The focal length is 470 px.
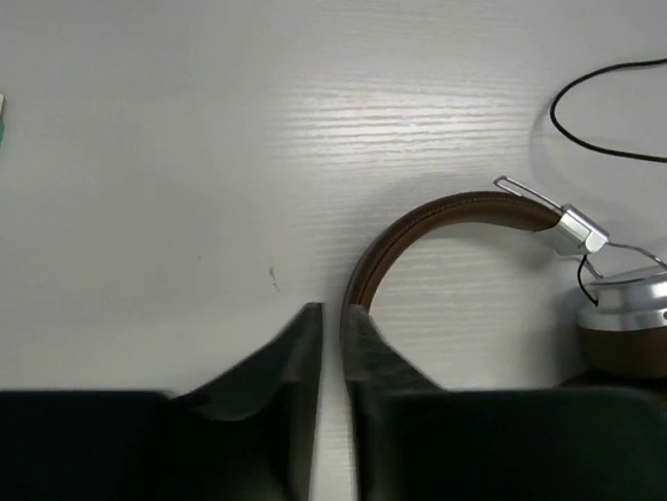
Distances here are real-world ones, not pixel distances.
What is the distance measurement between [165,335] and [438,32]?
217 millimetres

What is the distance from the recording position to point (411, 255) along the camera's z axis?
252mm

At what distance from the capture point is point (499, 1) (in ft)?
0.859

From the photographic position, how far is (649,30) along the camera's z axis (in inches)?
10.76

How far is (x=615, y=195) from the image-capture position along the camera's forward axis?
0.268 meters

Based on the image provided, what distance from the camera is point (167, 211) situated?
0.779 feet

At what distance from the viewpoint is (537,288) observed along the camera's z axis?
0.856 ft

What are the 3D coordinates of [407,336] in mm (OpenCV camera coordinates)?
(40, 47, 251)

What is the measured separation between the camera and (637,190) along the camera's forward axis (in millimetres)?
270

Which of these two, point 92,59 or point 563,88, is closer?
point 92,59

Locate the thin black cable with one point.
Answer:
(553, 111)

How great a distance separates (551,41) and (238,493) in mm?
291

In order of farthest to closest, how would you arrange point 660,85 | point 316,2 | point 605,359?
point 660,85
point 316,2
point 605,359

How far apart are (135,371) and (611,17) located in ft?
1.087

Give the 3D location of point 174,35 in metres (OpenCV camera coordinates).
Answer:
(-0.080, -0.109, 0.240)

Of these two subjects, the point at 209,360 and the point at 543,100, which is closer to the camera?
the point at 209,360

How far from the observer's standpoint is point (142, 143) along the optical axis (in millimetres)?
237

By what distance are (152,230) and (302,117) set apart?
0.315 ft
